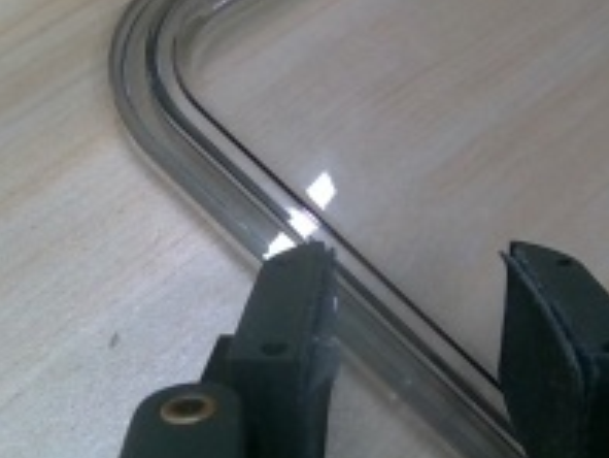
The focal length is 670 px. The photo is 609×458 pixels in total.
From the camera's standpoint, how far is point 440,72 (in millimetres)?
144

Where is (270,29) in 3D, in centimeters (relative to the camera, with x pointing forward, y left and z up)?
(14.1, 0.7, 4.1)

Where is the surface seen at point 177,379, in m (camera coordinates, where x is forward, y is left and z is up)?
(0.106, 0.020, -0.024)

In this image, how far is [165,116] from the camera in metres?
0.128

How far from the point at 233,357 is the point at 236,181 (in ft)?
0.185

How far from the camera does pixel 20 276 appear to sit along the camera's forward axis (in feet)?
0.361

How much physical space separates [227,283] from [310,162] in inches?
1.15

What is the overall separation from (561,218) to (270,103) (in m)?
0.062

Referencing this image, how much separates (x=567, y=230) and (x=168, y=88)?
8.3 cm

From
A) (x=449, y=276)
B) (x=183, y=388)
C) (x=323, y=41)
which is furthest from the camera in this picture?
(x=323, y=41)

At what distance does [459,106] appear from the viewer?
140 millimetres

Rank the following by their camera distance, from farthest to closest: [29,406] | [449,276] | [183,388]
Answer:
[449,276] → [29,406] → [183,388]

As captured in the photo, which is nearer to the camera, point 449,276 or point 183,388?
point 183,388

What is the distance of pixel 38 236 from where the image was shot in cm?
11.4

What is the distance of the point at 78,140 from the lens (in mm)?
123

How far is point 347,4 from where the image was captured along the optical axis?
0.148m

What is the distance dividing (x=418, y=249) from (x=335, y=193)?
1.9 cm

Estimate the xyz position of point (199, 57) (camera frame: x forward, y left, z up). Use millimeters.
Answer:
(135, 20, 34)

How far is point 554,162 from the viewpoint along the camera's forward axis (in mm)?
138

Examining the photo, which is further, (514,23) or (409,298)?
(514,23)

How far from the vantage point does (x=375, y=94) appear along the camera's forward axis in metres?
0.138

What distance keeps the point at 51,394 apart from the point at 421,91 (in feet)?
0.299

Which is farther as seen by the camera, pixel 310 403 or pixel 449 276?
pixel 449 276
